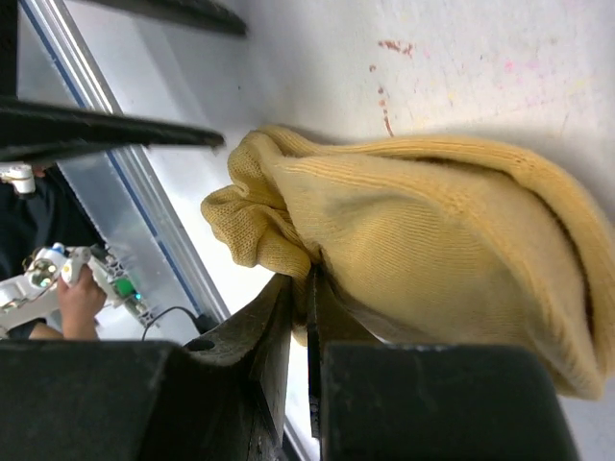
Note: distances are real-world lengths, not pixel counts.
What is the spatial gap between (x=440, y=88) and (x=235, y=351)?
0.219ft

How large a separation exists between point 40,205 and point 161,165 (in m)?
1.08

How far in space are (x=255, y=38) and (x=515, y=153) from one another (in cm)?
8.4

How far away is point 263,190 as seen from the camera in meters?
0.13

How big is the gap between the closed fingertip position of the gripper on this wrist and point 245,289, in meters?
0.10

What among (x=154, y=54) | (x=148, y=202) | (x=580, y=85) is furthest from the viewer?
(x=148, y=202)

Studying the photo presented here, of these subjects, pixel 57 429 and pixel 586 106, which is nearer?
pixel 57 429

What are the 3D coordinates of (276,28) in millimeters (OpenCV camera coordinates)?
(-11, -56, 105)

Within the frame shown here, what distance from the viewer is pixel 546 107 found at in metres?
0.07

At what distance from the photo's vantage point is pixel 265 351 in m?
0.09

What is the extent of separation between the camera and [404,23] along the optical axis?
77 millimetres

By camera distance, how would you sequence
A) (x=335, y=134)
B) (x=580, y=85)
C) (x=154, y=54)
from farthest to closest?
(x=154, y=54), (x=335, y=134), (x=580, y=85)

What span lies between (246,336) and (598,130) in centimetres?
7.5

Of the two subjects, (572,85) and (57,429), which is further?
(572,85)

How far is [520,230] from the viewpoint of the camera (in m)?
0.07

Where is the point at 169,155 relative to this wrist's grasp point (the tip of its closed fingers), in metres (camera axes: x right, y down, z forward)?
(-0.082, -0.062, 0.075)

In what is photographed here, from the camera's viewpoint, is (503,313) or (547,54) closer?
(547,54)

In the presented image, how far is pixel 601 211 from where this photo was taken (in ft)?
0.21

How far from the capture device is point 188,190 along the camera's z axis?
23.0 cm

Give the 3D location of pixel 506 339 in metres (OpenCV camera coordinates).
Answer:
(0.044, 0.025, 0.086)

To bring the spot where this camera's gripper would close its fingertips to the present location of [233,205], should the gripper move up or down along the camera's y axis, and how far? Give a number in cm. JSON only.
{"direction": "up", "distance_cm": 2.7}

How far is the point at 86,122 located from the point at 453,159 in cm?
9.1

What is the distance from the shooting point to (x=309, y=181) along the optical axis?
0.344 ft

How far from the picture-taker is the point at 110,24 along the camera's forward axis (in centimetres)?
19.2

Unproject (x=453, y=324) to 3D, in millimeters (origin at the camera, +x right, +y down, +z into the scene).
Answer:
(35, 24, 96)

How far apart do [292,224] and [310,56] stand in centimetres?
5.5

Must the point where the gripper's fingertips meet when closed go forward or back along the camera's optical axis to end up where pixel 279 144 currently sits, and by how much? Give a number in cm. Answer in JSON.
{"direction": "back", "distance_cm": 2.8}
